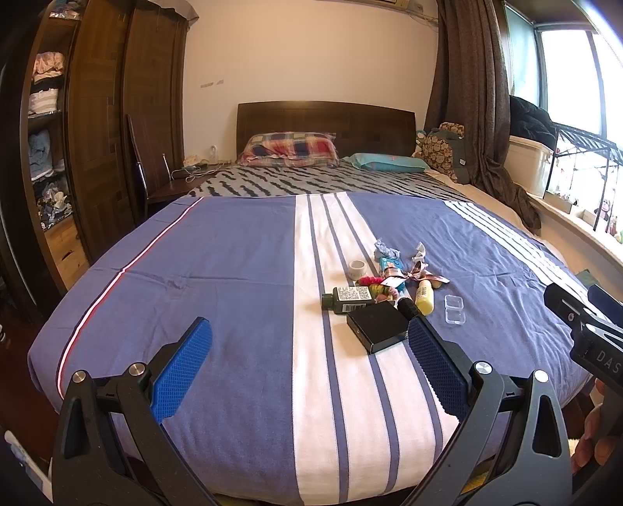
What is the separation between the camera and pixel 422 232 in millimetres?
625

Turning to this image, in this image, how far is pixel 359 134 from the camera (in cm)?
174.5

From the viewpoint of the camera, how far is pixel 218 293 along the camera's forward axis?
1.261 ft

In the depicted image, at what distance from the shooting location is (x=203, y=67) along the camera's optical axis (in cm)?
145.2

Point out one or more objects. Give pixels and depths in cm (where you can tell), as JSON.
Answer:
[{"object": "tape roll", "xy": [357, 269], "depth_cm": 41.9}, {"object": "ribbon", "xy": [419, 273], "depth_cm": 41.5}, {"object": "yellow bottle", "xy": [425, 300], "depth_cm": 33.3}, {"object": "dark green bottle", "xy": [349, 299], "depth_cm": 34.7}, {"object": "black box", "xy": [377, 326], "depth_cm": 30.1}, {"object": "dark wardrobe", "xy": [101, 129]}]

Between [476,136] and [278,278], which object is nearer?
[278,278]

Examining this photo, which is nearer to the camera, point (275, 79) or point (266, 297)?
point (266, 297)

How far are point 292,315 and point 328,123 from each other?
1757mm

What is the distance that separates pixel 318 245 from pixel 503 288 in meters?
0.44

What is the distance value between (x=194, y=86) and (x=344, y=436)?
2.35m

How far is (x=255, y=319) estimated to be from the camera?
0.34 metres

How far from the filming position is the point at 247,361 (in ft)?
0.89

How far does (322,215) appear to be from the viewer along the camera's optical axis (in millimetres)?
725

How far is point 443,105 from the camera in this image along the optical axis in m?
1.55

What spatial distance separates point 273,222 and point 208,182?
2.278 feet

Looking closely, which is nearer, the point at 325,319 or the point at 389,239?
the point at 325,319

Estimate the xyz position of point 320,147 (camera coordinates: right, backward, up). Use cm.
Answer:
(5.1, -145.4, 66.9)

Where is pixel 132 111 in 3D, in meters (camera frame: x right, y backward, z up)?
(-1.173, -1.030, 0.911)
